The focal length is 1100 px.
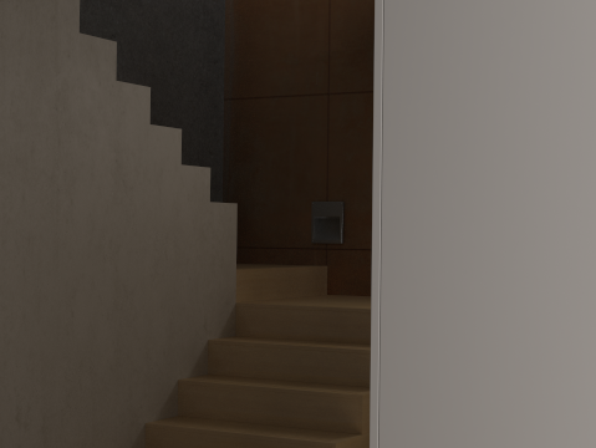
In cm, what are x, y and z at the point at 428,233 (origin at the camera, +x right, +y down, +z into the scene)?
(26, 2, 219)

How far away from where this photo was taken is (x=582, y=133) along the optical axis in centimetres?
202

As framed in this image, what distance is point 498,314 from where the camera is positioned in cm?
211

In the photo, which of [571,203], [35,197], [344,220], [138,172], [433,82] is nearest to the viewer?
[571,203]

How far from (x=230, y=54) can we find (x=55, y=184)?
2.68 metres

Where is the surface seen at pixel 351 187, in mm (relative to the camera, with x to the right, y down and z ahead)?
(333, -227, 6824)

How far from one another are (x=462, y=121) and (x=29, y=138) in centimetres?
297

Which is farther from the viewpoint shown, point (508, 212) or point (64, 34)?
point (64, 34)

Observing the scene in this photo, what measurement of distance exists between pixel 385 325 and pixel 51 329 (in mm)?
2913

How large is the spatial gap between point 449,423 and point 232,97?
533 cm

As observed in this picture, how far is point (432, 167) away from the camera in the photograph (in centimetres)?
218

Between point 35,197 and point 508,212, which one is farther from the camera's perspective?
point 35,197

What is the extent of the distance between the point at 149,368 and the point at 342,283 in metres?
1.76

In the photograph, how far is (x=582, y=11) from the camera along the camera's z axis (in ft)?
6.65

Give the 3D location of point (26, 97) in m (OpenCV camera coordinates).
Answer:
(-1.13, -0.53, 4.73)

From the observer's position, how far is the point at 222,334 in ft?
19.5

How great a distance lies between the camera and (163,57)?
6.79 meters

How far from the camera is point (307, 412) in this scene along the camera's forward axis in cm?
523

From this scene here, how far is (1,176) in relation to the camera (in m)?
4.61

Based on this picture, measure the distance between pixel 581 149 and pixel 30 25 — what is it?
3.25m

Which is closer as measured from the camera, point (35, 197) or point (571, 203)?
point (571, 203)

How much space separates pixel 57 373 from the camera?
4.90 metres

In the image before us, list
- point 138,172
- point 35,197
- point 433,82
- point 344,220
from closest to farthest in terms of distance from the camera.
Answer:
1. point 433,82
2. point 35,197
3. point 138,172
4. point 344,220
